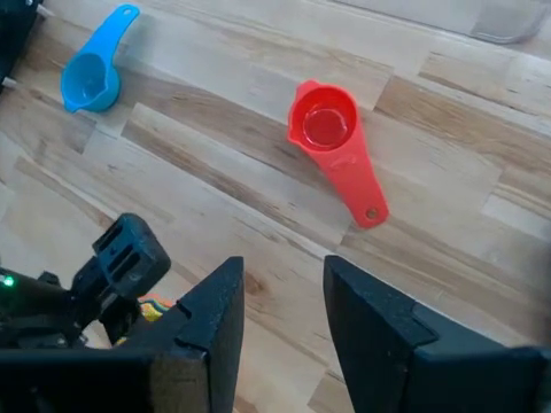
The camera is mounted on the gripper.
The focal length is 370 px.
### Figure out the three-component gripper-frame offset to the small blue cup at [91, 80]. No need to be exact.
8 inches to the left, 2 inches up, 14 inches forward

